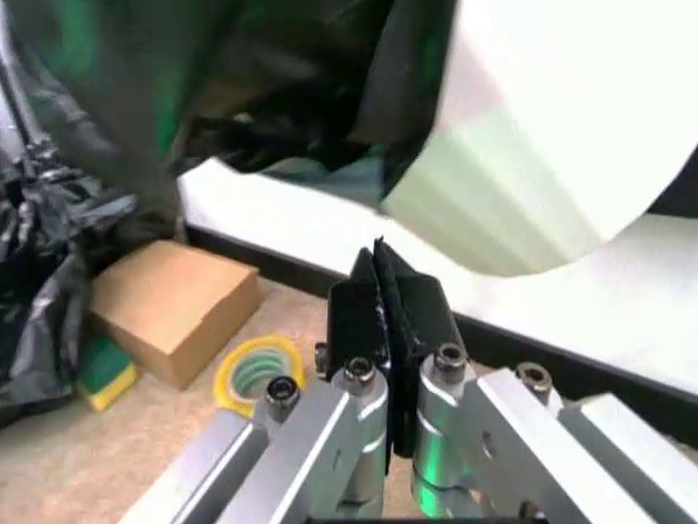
The range from the camera to the spot at pixel (526, 346) is 507 mm.
In the real scene, the spot at pixel (122, 477) and the spot at pixel (526, 346) are separated by 536 mm, point to point.
Between the spot at pixel (678, 331) and the spot at pixel (280, 206), the one more in the foreground is the spot at pixel (678, 331).
The camera is separated from the spot at pixel (615, 371) by 456 mm.
Comparing the spot at pixel (615, 322) with the spot at pixel (193, 366), the object at greater depth is the spot at pixel (193, 366).
